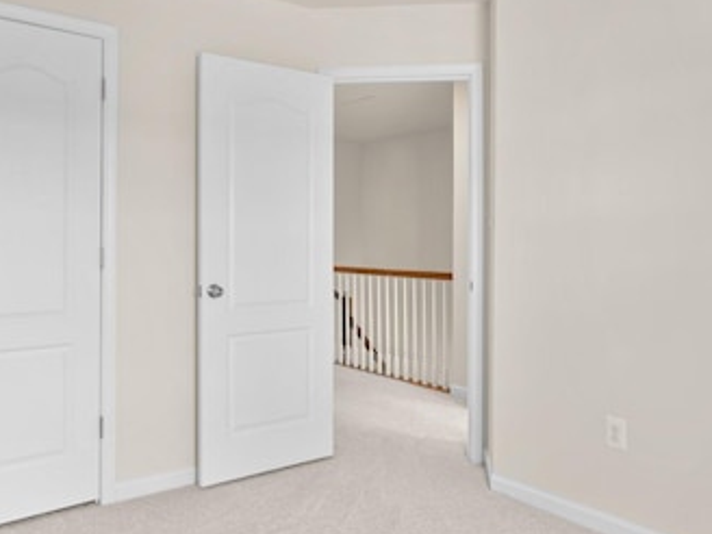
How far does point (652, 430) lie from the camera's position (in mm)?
2623

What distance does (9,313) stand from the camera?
106 inches

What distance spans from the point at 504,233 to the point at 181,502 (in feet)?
6.42

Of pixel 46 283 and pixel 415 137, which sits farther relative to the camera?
pixel 415 137

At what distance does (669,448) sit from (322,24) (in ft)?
8.77

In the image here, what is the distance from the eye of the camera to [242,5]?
3311 millimetres

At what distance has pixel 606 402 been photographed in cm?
278

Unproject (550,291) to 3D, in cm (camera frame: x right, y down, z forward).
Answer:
(87, 10, 299)

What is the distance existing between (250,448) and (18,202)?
1.61 meters

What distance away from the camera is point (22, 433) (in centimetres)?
276

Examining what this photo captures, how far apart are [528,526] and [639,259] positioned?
1201 millimetres

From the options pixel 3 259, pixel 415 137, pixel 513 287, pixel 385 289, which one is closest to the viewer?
pixel 3 259

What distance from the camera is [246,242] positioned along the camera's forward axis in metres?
3.32

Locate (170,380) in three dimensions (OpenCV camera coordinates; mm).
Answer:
(-898, 542, 3183)

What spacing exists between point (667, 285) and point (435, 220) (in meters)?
5.27

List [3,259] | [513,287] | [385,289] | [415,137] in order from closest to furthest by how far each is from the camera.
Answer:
[3,259]
[513,287]
[385,289]
[415,137]

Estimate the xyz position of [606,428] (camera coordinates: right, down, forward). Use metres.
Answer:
(1.04, 0.66, 2.79)

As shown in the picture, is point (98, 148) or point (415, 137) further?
point (415, 137)

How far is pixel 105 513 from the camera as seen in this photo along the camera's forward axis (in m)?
2.89

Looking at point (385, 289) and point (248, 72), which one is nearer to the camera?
point (248, 72)

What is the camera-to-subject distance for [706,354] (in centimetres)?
244

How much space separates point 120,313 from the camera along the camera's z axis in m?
3.01

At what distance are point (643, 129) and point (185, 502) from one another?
2.54 m
